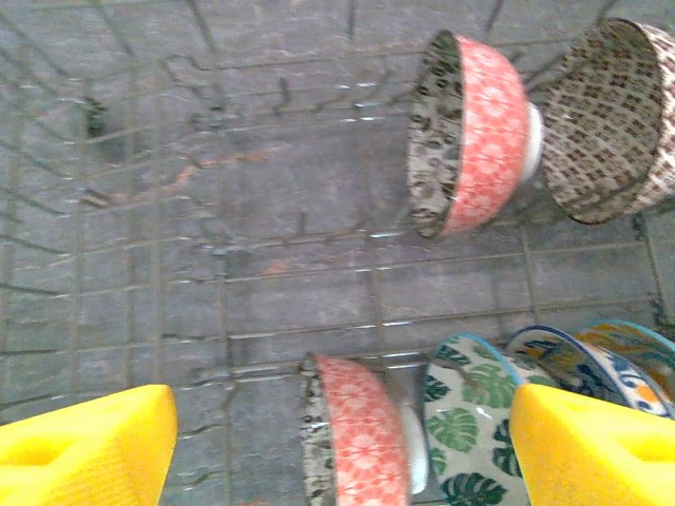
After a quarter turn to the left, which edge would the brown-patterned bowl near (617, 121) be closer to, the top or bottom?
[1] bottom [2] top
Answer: [2]
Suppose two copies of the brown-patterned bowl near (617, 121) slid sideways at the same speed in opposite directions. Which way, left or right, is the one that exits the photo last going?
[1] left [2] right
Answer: [1]
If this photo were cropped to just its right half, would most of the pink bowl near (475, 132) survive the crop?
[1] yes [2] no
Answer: [1]
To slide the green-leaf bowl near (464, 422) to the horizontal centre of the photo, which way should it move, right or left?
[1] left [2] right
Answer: [1]
